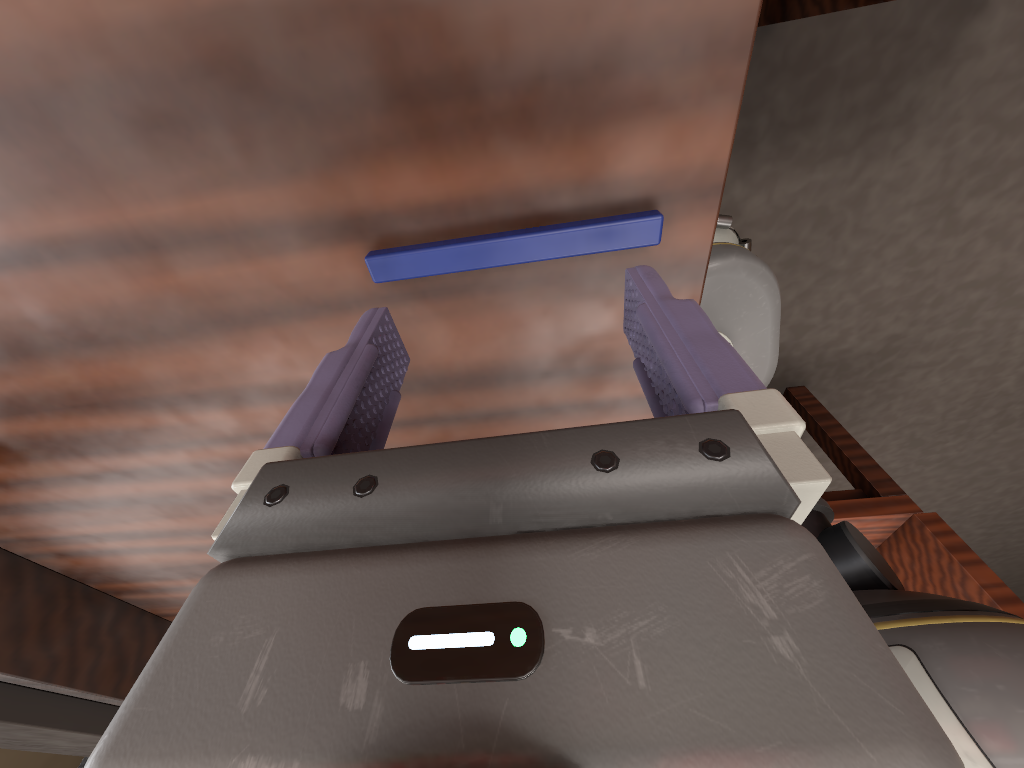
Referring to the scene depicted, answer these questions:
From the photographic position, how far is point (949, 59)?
0.707 metres

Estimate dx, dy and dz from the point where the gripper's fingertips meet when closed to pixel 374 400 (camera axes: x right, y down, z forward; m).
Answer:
(-0.046, 0.033, -0.025)

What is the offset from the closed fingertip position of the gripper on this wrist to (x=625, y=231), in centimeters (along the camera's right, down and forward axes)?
(5.3, -4.1, 1.2)

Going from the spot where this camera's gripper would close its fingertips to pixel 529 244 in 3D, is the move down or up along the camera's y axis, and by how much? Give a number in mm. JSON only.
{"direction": "up", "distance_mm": 37}

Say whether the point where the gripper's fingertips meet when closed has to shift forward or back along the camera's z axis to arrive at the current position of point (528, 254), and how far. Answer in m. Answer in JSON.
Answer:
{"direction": "forward", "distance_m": 0.019}

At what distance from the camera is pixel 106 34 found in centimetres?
12.9

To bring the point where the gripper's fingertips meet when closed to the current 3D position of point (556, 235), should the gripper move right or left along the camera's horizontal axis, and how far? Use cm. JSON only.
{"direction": "right", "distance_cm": 2.2}

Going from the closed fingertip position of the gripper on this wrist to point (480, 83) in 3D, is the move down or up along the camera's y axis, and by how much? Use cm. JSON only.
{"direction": "up", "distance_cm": 8.7}

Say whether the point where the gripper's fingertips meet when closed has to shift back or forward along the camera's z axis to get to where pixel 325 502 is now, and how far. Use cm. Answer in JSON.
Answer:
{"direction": "back", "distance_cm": 8.6}

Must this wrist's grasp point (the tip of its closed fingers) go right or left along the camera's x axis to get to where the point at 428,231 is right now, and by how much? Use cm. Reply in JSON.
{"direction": "left", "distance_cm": 3.8}

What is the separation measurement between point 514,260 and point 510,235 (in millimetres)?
11

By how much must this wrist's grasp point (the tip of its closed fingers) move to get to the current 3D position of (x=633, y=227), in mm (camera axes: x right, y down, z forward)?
(56, -43, 11)

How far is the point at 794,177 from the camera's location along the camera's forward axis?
2.754 ft

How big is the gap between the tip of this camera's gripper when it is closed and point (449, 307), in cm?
6.0

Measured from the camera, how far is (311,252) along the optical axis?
0.589 feet

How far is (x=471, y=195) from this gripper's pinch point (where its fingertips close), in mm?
61

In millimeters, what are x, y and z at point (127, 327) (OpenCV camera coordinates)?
(-221, -32, 208)

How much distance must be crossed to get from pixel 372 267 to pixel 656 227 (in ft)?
0.438

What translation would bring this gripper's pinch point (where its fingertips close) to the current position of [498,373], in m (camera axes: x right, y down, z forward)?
(-0.007, 0.021, 0.079)
